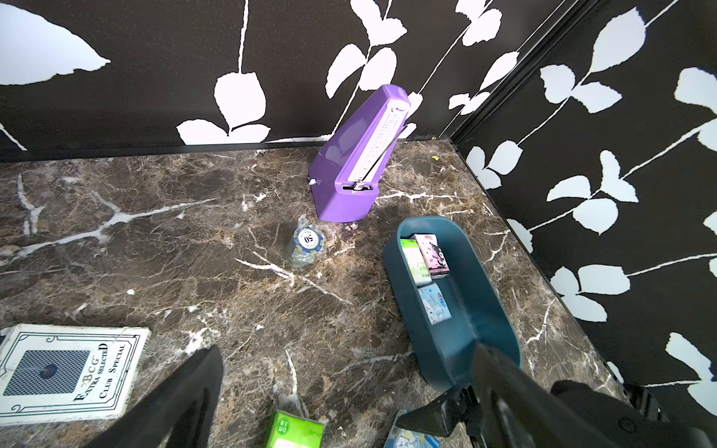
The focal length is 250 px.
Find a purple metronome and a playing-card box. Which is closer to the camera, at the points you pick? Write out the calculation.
Purple metronome: at (352, 159), depth ≈ 35.1 cm
Playing-card box: at (68, 369), depth ≈ 20.6 cm
Compare the depths: 20.6 < 35.1
Answer: playing-card box
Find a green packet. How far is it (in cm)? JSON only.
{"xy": [295, 431], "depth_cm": 24.3}
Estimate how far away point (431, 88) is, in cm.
56.3
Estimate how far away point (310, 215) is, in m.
0.41
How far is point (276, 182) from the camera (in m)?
0.41
